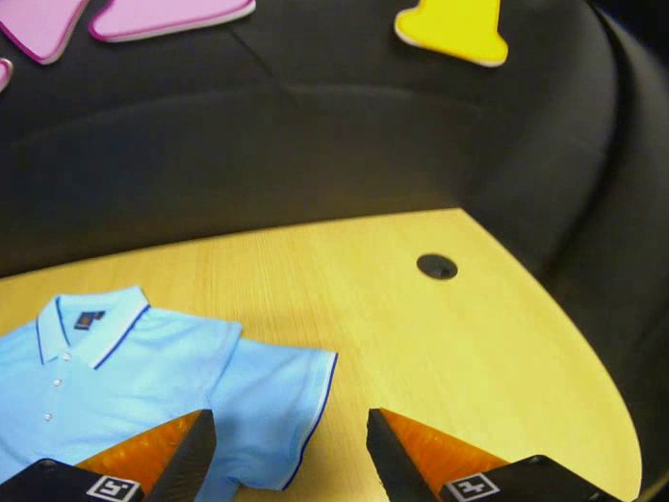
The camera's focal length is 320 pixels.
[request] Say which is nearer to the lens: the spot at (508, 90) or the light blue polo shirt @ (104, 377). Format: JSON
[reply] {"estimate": "light blue polo shirt @ (104, 377)"}
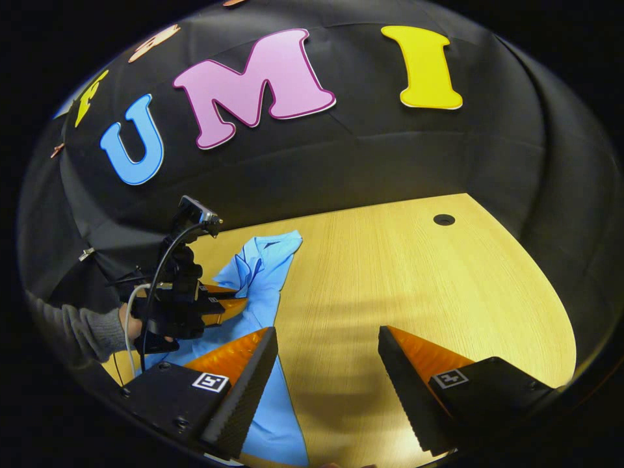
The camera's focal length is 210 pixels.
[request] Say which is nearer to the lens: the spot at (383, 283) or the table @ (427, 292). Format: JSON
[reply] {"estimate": "table @ (427, 292)"}
